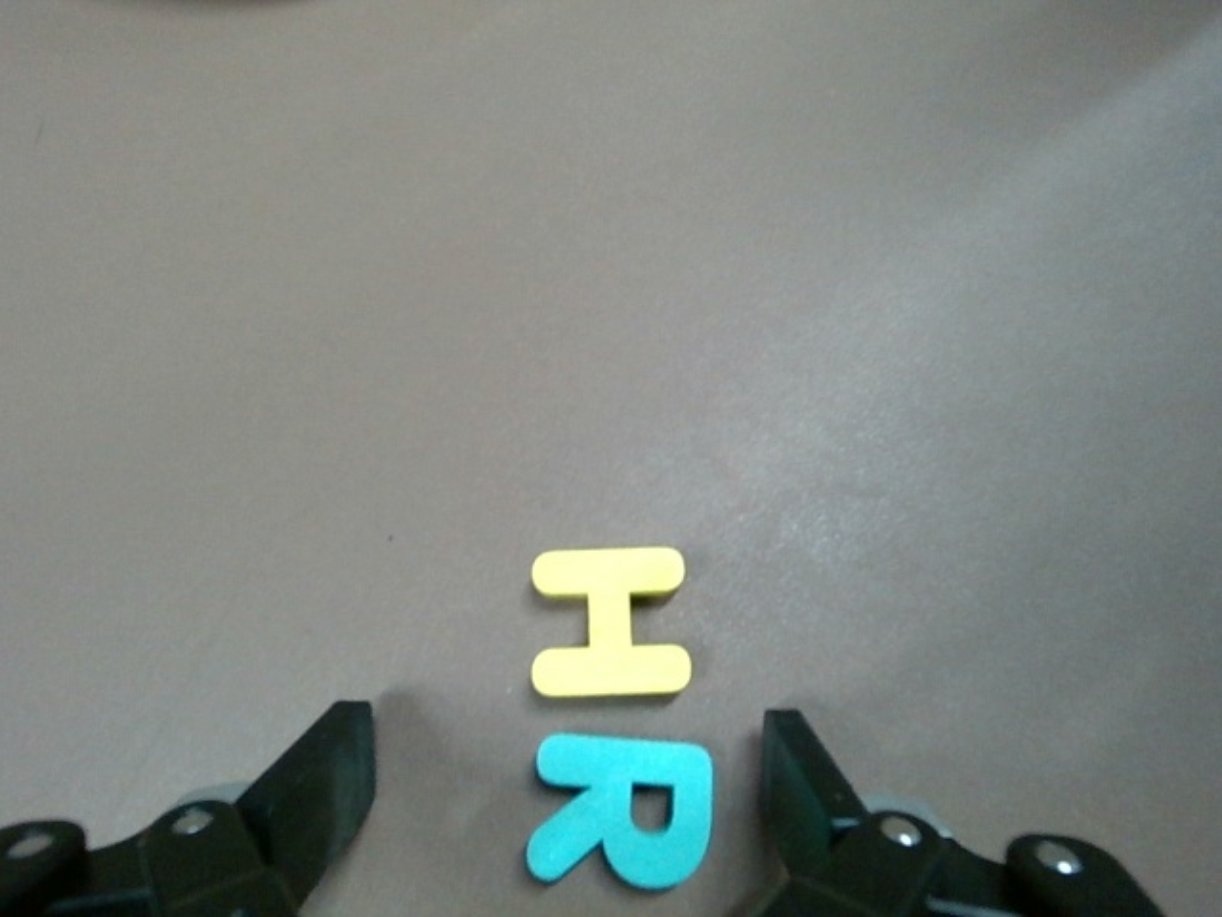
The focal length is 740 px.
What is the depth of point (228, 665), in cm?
15.5
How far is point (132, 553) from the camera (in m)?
0.164
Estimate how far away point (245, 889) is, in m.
0.086
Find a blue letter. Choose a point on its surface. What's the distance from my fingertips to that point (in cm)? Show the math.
Where the fingertips would meet: at (570, 747), depth: about 16.4 cm
Blue letter: at (600, 765), depth: about 14.0 cm
Ahead = object depth - fingertip depth = 14.0 - 16.4 = -2.4 cm
Right of the fingertips: about 0.7 cm
Down from the fingertips: about -0.6 cm
Distance = sqrt(ahead^2 + right^2 + down^2) = sqrt((-2.4)^2 + 0.7^2 + (-0.6)^2) = 2.6 cm
